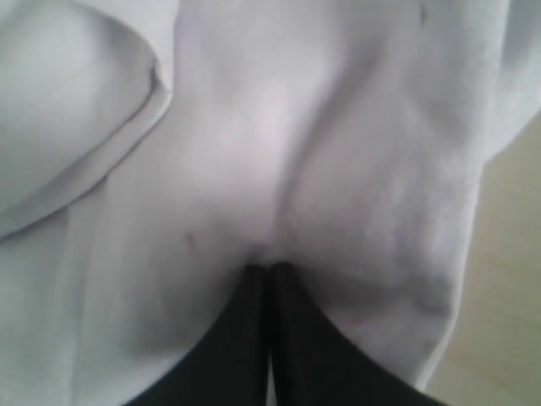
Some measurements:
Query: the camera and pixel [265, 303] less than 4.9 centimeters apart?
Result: No.
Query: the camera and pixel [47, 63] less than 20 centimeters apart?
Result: Yes.
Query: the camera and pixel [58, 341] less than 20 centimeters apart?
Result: Yes.
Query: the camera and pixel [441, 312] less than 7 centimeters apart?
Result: No.
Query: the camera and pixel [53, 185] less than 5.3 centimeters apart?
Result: No.
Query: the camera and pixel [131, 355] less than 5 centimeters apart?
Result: No.
